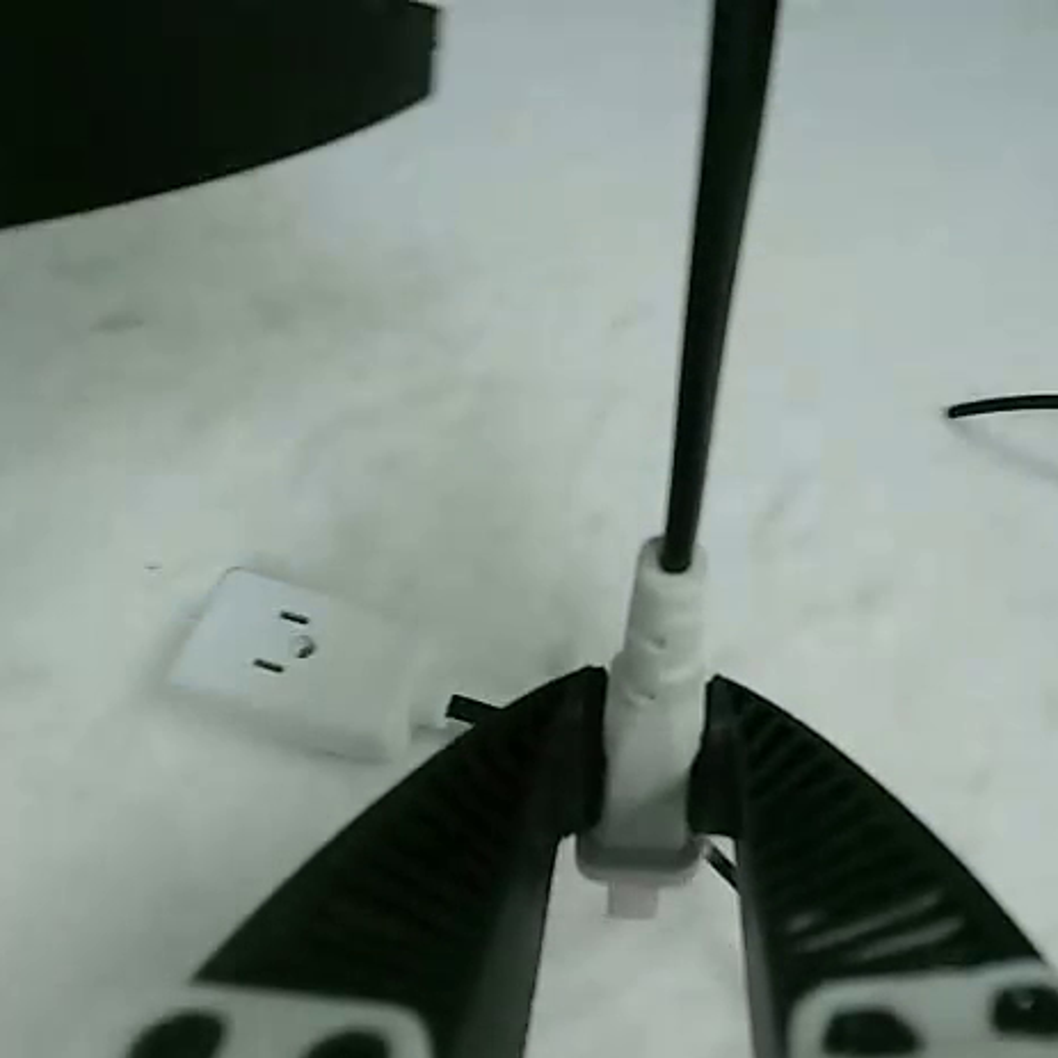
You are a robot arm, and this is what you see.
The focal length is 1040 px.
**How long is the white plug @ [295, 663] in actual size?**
5.4 cm

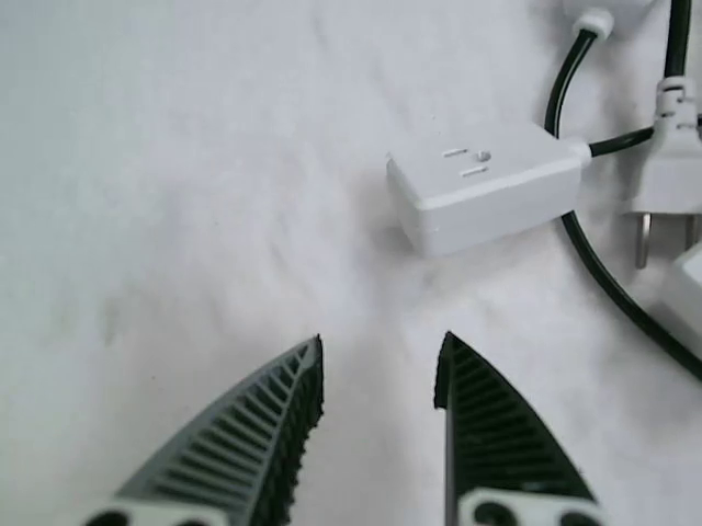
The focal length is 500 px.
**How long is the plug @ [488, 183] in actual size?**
5.5 cm

